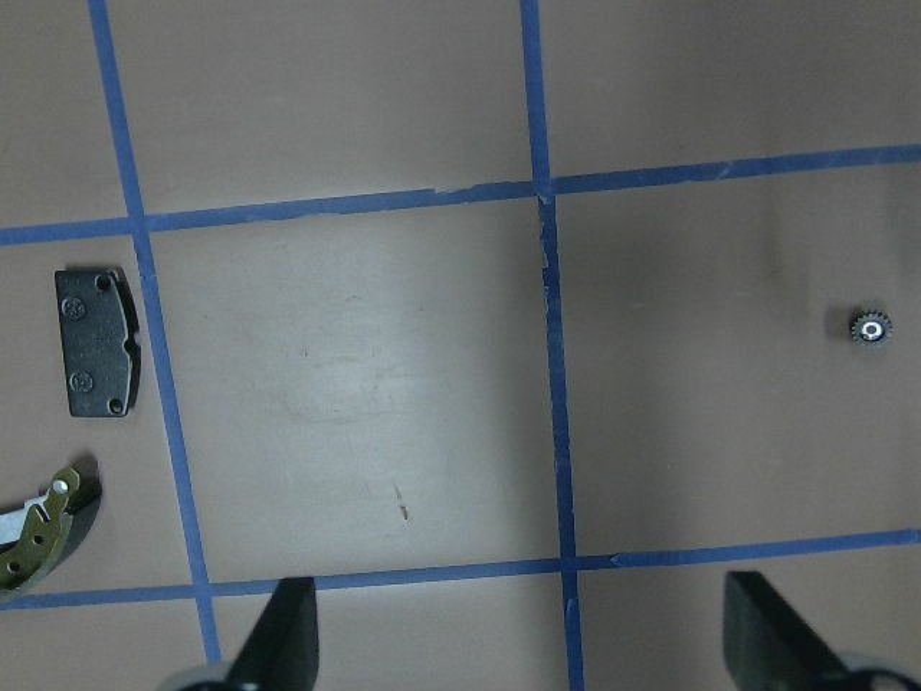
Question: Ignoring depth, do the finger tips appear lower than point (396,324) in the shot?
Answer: Yes.

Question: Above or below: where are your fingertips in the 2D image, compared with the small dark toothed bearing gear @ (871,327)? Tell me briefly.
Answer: The fingertips appear below the small dark toothed bearing gear @ (871,327) in the 2D image.

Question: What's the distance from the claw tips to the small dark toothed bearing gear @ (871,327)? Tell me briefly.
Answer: Straight-line range from the fingertips to the small dark toothed bearing gear @ (871,327): 335 millimeters.

